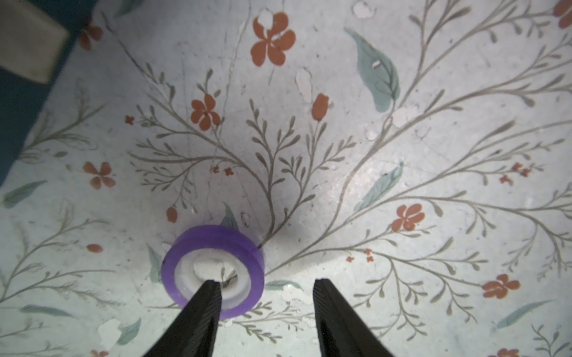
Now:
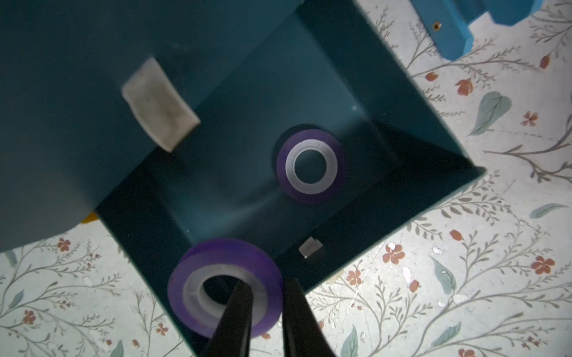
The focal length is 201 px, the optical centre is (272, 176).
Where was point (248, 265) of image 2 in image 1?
moved
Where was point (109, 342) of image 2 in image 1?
out of view
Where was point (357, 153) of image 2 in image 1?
out of view
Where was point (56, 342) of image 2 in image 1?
out of view
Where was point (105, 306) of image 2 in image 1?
out of view
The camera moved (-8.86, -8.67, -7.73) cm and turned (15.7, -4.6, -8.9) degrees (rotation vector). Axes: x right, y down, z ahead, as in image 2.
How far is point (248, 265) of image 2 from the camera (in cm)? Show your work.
Match in image 1: it moved, so can't triangulate
Estimated depth ≈ 8.3 cm
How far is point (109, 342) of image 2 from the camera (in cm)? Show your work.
Match in image 1: out of view, so can't triangulate
Estimated depth ≈ 20.0 cm
